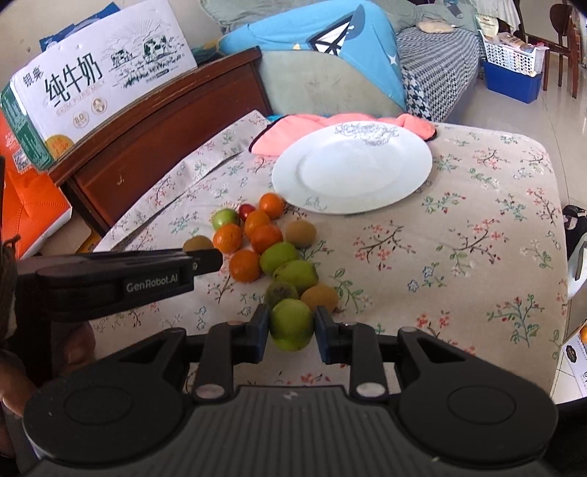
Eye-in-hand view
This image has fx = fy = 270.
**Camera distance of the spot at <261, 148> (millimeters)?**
Looks like 431 mm.

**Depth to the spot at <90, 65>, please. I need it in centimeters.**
Somewhere near 30.4 cm.

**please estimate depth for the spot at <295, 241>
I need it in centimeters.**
The camera is 26.0 cm from the spot at <295, 241>.

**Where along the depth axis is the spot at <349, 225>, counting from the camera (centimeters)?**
I'd say 26.8 cm.

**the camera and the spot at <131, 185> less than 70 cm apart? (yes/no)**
yes

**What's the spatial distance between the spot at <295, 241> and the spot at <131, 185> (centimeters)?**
33.9 cm

